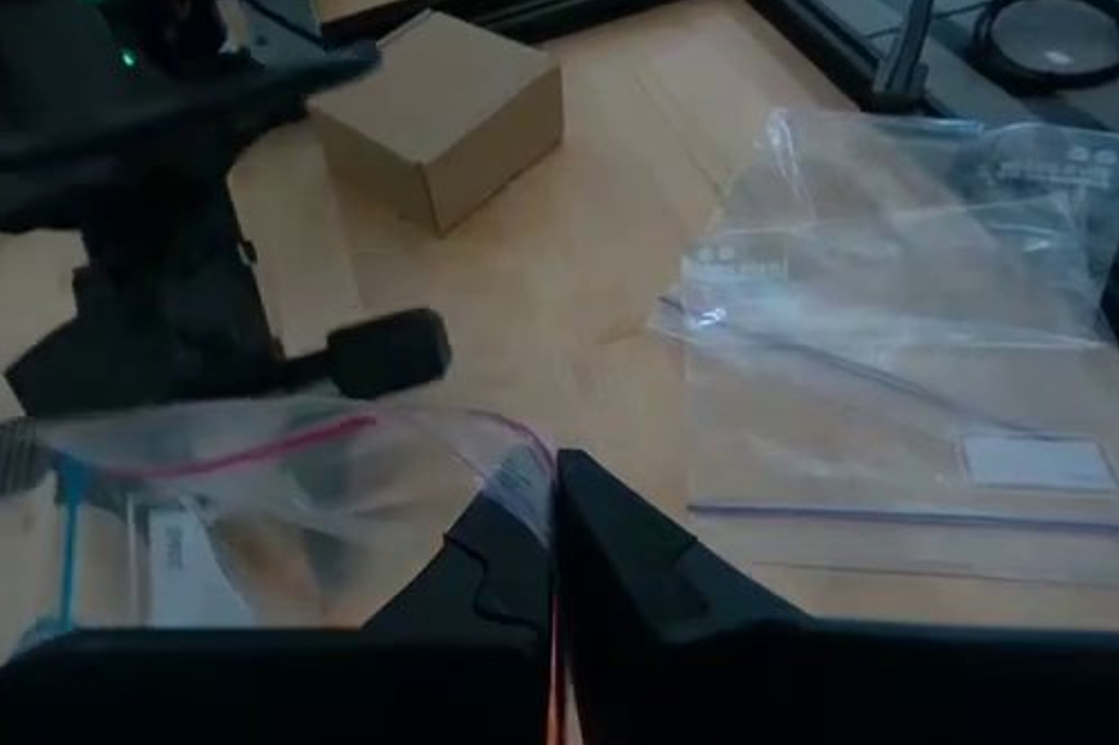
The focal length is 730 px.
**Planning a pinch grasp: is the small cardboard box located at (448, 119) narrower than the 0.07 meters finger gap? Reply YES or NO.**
NO

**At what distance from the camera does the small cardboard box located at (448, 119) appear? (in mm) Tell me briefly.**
The small cardboard box located at (448, 119) appears at a camera distance of 379 millimeters.

